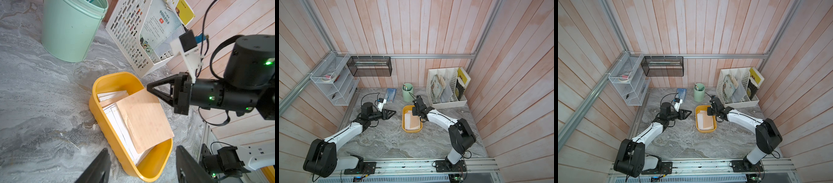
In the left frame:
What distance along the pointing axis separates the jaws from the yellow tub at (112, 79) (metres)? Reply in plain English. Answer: 0.195 metres forward.
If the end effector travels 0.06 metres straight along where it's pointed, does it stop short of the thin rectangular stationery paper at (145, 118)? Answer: Yes.
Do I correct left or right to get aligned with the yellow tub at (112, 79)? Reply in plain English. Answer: Left, no doubt.
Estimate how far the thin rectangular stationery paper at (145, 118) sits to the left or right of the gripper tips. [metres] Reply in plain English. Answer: 0.006 metres right to line up with the thin rectangular stationery paper at (145, 118).
